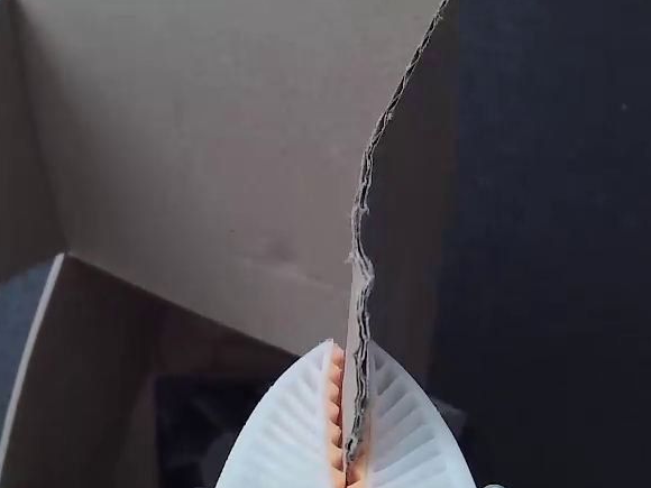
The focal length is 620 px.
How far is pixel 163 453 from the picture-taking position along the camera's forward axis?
0.285 m

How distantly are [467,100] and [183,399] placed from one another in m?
0.211

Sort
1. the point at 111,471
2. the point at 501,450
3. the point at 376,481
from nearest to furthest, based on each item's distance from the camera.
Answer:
the point at 376,481
the point at 501,450
the point at 111,471

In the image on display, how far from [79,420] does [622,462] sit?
270mm

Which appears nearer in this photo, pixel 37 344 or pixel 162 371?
pixel 37 344

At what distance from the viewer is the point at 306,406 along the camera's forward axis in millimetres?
136

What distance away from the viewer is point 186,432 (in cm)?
28.5

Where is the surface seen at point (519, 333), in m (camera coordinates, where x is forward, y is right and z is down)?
(0.268, 0.088, 0.041)

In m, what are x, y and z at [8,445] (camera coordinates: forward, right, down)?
(0.250, -0.157, 0.098)

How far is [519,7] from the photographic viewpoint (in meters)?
0.319

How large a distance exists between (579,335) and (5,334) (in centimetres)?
36.1

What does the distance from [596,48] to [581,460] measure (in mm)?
216

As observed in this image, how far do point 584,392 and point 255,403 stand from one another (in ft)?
0.500

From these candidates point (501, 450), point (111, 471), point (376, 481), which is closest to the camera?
point (376, 481)

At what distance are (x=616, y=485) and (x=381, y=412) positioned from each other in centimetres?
16.9

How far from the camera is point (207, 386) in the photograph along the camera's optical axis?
289mm

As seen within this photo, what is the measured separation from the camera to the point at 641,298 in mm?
252

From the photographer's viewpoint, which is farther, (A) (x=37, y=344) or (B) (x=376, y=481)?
(A) (x=37, y=344)

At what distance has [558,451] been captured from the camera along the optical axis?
245 mm

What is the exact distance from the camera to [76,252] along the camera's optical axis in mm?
270

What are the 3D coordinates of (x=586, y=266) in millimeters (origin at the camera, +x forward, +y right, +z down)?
(266, 121, 10)

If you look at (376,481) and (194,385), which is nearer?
(376,481)

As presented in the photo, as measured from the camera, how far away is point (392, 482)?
0.112 metres
